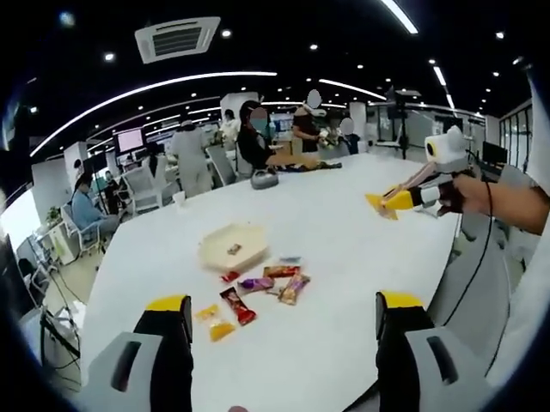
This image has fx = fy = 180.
Question: Find the depth of the big white counter located at (344, 257).
Answer: The depth of the big white counter located at (344, 257) is 17.2 in.

Question: Is the spot at (164, 302) nearer the camera than the spot at (162, 249), or is it the reverse?
Answer: Of the spot at (164, 302) and the spot at (162, 249), nearest the camera position is the spot at (164, 302).

Question: Which has more distance from the camera: the spot at (196, 307) or the spot at (210, 338)?
Answer: Comparing the spot at (210, 338) with the spot at (196, 307), the object at greater depth is the spot at (196, 307).

Question: Looking at this photo, what's the depth of the spot at (281, 293)?
Answer: Judging by eye, the spot at (281, 293) is 13.7 in from the camera.

Question: Along the viewing direction, how far away is the spot at (179, 178)?
Answer: From the lens, the spot at (179, 178) is about 84.3 in away.

Question: How far from the camera would you say the spot at (204, 308) is?
Answer: The range from the camera to the spot at (204, 308) is 13.0 in.

Question: How distant is the spot at (196, 307) from the big white counter located at (344, 257)?
Answer: The distance from the big white counter located at (344, 257) to the spot at (196, 307) is 14.8 in.

Question: distance between the spot at (164, 302) and the spot at (162, 249)?
Answer: The spot at (162, 249) lies at a distance from the spot at (164, 302) of about 23.4 in.

